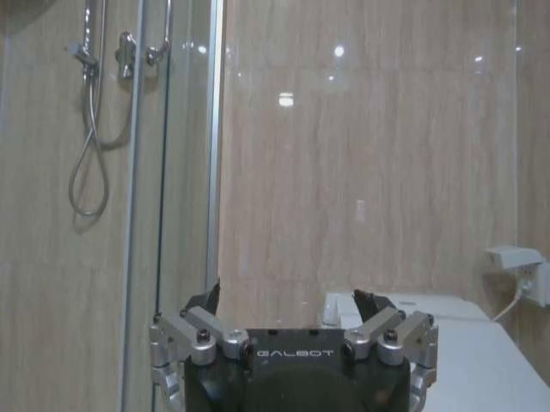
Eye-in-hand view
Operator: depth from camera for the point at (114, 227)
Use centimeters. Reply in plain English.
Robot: The distance from the camera to the point at (114, 227) is 100.9 cm.
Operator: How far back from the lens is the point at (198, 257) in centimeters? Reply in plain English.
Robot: Relative to the camera, the point at (198, 257) sits at a depth of 89.1 cm.
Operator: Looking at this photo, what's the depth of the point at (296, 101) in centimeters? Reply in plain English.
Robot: By my estimate, the point at (296, 101) is 102.5 cm from the camera.
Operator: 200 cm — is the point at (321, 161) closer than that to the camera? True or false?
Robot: True.
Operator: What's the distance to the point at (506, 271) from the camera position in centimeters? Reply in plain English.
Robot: The camera sees the point at (506, 271) at a depth of 92.7 cm.
